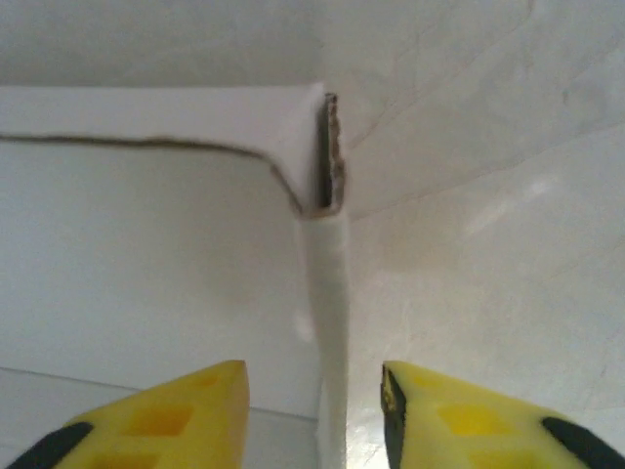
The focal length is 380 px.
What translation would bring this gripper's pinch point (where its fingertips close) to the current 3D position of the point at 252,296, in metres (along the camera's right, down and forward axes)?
(-0.019, -0.016, 0.026)

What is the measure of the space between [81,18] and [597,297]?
0.142m

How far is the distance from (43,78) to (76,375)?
0.124m

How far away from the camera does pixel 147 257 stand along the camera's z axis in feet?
0.390

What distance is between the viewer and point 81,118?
0.304 ft

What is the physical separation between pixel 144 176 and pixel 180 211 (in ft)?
0.043

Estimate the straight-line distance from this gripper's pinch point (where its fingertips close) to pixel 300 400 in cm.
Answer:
5.7

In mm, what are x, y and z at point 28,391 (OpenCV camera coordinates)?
(-123, 69, 168)

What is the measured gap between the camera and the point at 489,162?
0.281 ft

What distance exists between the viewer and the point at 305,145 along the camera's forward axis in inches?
3.26

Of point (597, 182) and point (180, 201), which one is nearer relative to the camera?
point (597, 182)

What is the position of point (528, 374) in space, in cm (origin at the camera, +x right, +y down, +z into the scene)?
(6.8, 4.3, 11.7)

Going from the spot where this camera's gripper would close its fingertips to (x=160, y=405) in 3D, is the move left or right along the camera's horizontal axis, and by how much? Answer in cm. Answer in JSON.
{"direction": "left", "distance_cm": 2.9}

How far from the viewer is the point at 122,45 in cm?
8.7

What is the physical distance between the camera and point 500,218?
0.302ft

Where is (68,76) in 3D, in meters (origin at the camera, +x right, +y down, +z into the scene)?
(-0.058, -0.039, 0.093)

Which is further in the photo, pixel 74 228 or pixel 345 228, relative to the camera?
pixel 74 228

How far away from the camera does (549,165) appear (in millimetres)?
84

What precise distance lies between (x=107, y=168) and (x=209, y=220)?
0.030m

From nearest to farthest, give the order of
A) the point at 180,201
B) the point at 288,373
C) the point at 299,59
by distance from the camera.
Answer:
the point at 299,59 → the point at 180,201 → the point at 288,373

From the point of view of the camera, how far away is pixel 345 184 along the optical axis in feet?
0.309

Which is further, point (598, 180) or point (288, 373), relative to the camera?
point (288, 373)

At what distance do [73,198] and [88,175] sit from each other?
0.012 m

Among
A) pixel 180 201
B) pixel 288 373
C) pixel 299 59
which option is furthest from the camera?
pixel 288 373

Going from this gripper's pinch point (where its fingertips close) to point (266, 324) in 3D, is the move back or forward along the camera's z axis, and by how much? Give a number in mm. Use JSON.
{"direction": "forward", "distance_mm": 31}

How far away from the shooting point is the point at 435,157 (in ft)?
0.287

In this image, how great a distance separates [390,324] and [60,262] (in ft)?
0.363
